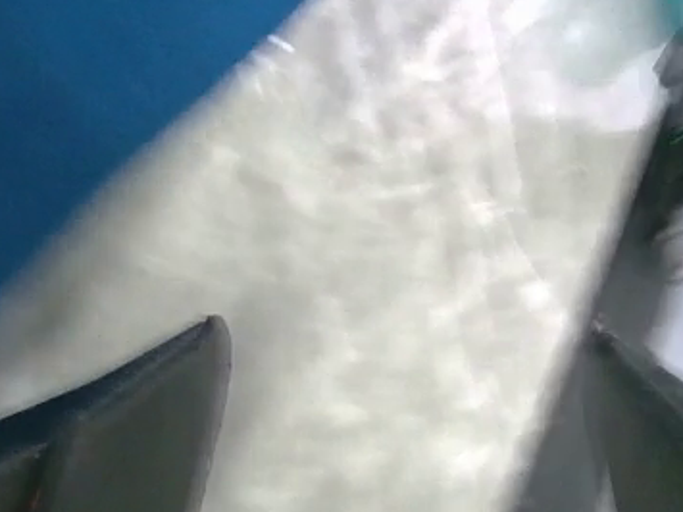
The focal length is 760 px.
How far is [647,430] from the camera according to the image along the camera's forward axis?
103 mm

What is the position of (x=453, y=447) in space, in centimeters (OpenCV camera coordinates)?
(5.1, 8.7, 34.0)

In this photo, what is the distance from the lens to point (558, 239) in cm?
42.8

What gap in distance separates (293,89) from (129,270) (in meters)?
0.087

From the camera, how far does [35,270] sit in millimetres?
191

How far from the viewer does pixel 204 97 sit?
9.01 inches

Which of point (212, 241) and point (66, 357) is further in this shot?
point (212, 241)

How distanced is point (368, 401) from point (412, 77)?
0.438 ft

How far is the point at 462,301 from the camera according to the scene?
0.345 m

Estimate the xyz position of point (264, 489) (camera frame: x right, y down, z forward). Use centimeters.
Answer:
(-2.4, 7.6, 24.9)

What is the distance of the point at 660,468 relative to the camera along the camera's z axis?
95mm

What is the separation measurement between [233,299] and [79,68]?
81 millimetres

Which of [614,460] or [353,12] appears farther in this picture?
[353,12]

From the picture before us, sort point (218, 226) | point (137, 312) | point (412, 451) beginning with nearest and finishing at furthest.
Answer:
1. point (137, 312)
2. point (218, 226)
3. point (412, 451)

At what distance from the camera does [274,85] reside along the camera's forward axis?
0.828ft

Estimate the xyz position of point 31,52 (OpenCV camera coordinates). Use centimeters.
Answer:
(-7.2, -4.8, 18.6)

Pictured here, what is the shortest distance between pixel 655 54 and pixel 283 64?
0.429 meters

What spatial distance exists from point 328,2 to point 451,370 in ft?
0.545

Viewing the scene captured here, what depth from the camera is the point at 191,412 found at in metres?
0.134

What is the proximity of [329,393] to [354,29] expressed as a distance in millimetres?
135

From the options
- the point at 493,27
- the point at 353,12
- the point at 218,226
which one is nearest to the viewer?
the point at 218,226

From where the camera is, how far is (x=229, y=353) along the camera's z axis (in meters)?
0.238

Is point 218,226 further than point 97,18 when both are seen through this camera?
Yes
